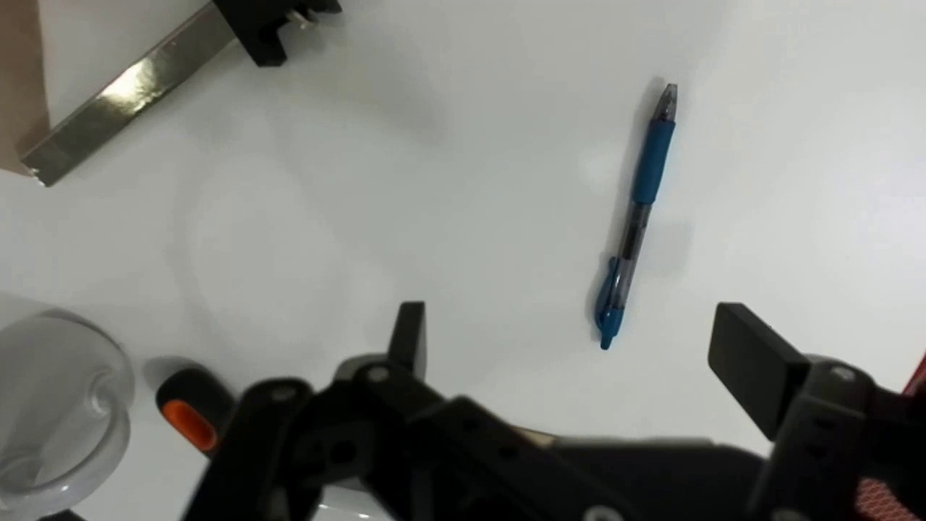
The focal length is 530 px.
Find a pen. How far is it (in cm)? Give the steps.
Location: (616, 288)
Edges: (600, 343), (672, 83)
Size in pixels = √((672 - 600)² + (343 - 83)²) = 270 px
Physical size ≈ 13.9 cm
Distance from the camera = focal length × physical size / size in pixels = 530 × 13.9 / 270 = 27.3 cm
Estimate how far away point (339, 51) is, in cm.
24.0
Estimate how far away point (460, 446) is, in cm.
8.6
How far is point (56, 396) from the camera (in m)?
0.270
